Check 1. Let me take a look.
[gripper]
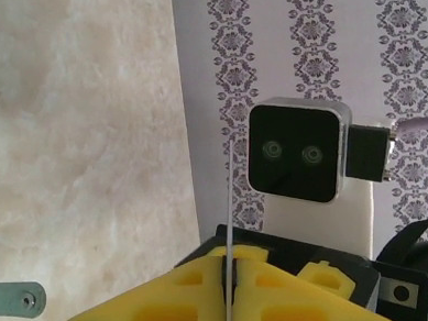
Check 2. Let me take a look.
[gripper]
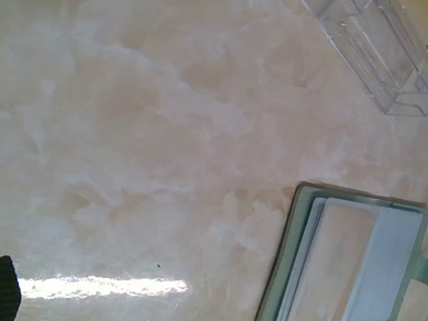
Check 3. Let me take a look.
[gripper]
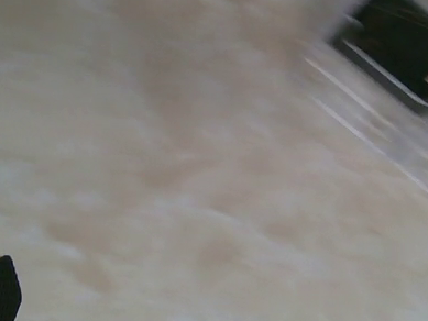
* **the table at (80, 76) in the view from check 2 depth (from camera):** 19.4 centimeters.
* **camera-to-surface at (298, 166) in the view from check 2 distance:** 27.9 centimeters.
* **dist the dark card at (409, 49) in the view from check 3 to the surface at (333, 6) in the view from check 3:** 8.4 centimeters.
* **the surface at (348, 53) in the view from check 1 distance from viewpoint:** 65.4 centimeters.
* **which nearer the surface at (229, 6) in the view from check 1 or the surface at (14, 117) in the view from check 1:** The surface at (14, 117) in the view from check 1.
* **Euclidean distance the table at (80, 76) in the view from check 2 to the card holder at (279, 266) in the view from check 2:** 17.4 centimeters.
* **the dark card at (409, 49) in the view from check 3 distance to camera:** 26.4 centimeters.
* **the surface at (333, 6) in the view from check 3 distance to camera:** 32.5 centimeters.
